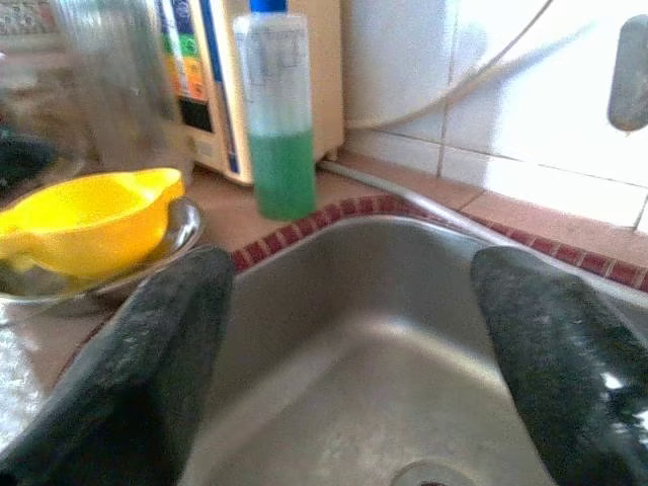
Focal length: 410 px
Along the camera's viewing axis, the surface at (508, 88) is 0.367 metres out.
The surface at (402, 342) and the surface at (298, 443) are 0.147 metres apart.
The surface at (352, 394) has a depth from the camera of 0.396 metres.
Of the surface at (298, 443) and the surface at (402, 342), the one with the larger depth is the surface at (402, 342).
